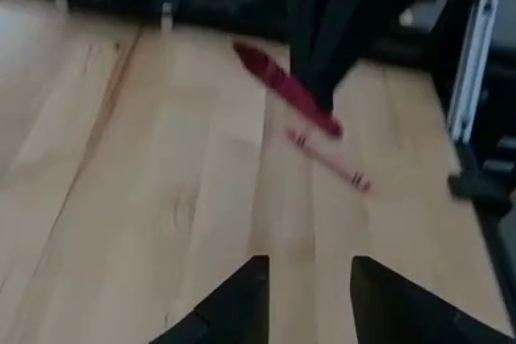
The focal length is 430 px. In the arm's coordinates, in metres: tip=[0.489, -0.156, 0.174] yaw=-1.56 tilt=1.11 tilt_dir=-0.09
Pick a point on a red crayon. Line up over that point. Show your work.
Red crayon: at (353, 175)
Spot straight below the gripper: below the picture
Error right in the picture ≈ 0.086 m
Error up in the picture ≈ 0.214 m
Picture right, in the arm's axes = (cos(yaw), sin(yaw)) = (cos(-1.56), sin(-1.56)) = (0.011, -1.000)
Picture up, in the arm's axes = (-sin(yaw), cos(yaw)) = (1.000, 0.011)
Move = error right × picture right + error up × picture up = 0.086 × (0.011, -1.000) + 0.214 × (1.000, 0.011) = (0.215, -0.084) m
Target = tip + move = (0.489, -0.156) + (0.215, -0.084) = (0.704, -0.240) m
Length of the move = √(0.215² + (-0.084)²) = 0.231 m
Lined up to begin with (within 0.02 m)? 0.231 ≥ 0.02, so no
